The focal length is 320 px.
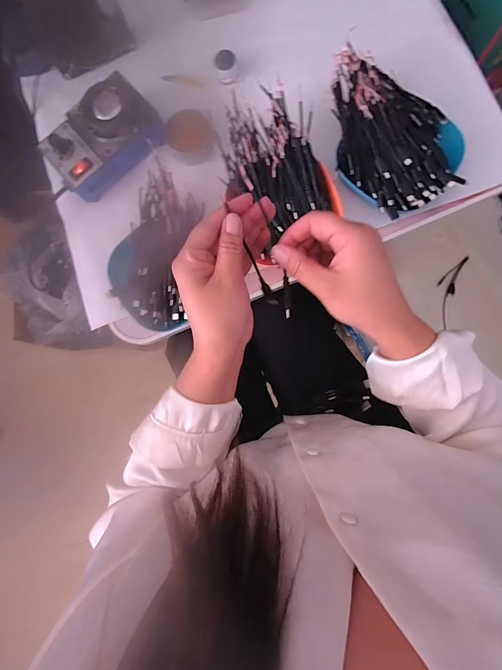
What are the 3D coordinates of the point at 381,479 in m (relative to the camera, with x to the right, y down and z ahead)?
(0.101, 0.111, 0.247)

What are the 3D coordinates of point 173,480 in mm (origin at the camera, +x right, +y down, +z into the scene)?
(-73, 136, 299)

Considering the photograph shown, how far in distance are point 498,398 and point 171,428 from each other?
30.3 centimetres

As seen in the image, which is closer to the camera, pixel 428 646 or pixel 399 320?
pixel 428 646

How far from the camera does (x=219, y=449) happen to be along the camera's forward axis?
334mm

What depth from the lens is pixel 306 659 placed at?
0.154 m

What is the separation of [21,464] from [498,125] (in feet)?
5.093

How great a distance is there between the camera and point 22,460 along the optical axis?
115.4cm

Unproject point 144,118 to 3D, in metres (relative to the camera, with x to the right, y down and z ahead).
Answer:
(-0.139, -0.281, 0.414)

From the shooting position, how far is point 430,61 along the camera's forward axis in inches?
17.15

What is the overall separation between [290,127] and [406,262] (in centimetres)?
63.8

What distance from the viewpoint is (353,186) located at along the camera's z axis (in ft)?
1.308

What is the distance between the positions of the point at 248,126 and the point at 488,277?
796mm

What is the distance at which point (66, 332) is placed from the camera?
2.319ft

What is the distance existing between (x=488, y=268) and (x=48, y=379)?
5.164 ft

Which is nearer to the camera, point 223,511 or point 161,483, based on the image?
point 223,511

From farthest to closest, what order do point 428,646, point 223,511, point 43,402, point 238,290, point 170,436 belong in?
1. point 43,402
2. point 170,436
3. point 238,290
4. point 223,511
5. point 428,646

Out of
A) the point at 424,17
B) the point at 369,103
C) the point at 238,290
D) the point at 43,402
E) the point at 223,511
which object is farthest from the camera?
the point at 43,402

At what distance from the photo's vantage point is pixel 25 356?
121.1cm

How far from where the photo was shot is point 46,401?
4.192 ft

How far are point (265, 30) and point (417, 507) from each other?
617mm

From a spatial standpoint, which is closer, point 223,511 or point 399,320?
point 223,511

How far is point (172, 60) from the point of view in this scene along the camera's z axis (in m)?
0.462
